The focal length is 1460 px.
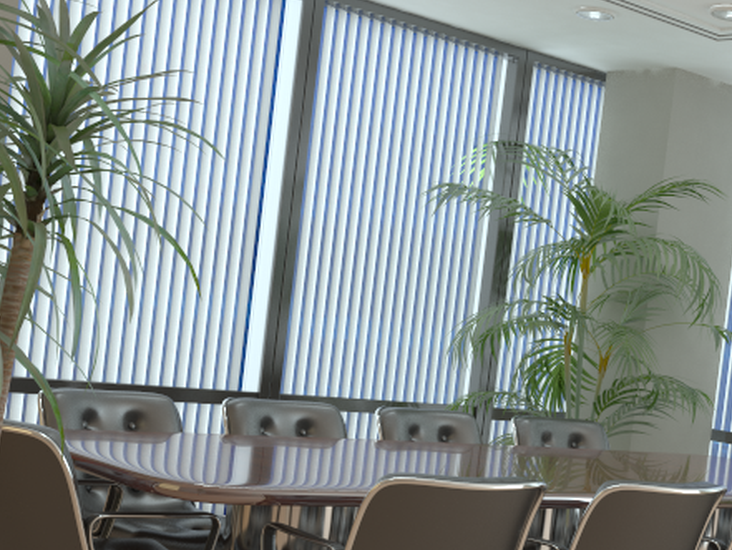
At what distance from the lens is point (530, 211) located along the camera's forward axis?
844 centimetres

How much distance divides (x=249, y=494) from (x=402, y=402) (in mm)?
4453

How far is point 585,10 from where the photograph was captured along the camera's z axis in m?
7.83

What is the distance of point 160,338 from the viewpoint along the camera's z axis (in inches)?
311

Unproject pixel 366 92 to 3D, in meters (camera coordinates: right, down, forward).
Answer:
(0.01, -1.05, 8.61)

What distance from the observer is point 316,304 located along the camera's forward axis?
8.55 meters

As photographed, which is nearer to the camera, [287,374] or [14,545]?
[14,545]

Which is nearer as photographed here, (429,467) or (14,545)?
(14,545)

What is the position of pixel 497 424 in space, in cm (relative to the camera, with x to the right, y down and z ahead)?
(85, 97, 946)

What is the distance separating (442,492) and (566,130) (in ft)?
19.1

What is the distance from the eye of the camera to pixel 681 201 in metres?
9.23

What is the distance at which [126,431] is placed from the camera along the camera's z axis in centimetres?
563

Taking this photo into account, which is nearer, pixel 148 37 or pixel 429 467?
pixel 429 467

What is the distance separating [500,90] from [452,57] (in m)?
0.45

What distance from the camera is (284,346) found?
8244 millimetres

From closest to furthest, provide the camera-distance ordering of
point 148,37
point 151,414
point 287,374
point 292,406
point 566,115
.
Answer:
point 151,414, point 292,406, point 148,37, point 287,374, point 566,115

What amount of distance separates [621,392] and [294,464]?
3.62 m

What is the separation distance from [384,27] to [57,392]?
3612 mm

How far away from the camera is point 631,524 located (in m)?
4.70

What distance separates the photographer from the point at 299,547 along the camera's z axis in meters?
5.08

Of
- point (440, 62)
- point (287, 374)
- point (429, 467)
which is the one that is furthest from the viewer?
point (440, 62)

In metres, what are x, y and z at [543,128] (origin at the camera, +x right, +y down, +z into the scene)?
(1.15, -0.94, 9.49)

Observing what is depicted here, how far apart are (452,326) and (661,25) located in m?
2.33
